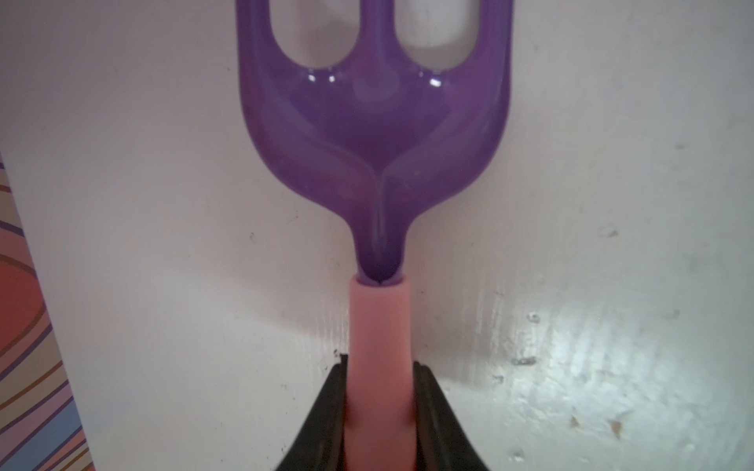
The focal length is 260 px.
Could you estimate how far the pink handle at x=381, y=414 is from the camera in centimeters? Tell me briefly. 7.5 cm or so.
